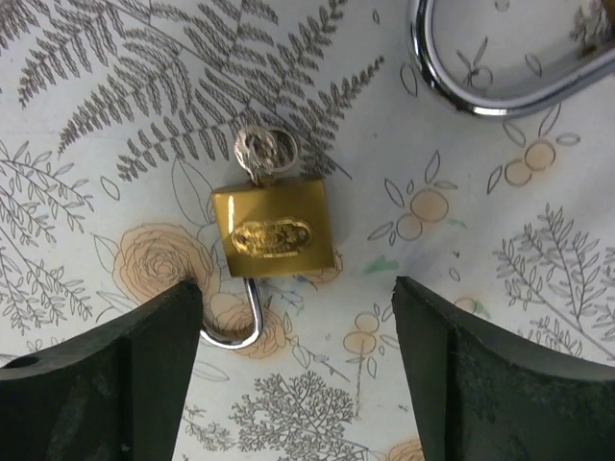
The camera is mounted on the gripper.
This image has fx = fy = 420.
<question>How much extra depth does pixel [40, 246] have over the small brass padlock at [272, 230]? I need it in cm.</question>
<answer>2.2 cm</answer>
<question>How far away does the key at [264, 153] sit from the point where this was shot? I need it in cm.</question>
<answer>13.6 cm</answer>
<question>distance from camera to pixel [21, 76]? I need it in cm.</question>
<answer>13.1 cm</answer>
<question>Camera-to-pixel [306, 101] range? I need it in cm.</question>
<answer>12.9 cm</answer>
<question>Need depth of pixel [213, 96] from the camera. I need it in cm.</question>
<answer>13.0 cm</answer>
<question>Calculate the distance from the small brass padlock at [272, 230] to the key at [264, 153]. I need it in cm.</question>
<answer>2.6 cm</answer>
